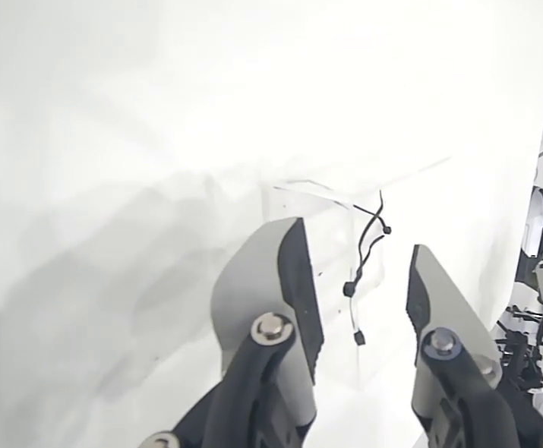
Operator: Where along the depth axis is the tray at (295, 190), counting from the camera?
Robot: 167 mm.
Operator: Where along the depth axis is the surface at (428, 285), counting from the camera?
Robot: 102 mm.
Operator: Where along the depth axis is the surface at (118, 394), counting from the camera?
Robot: 128 mm.
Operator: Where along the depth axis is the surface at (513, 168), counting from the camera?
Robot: 421 mm.
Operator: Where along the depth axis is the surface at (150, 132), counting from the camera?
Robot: 120 mm.
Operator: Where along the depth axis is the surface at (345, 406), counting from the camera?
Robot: 237 mm.
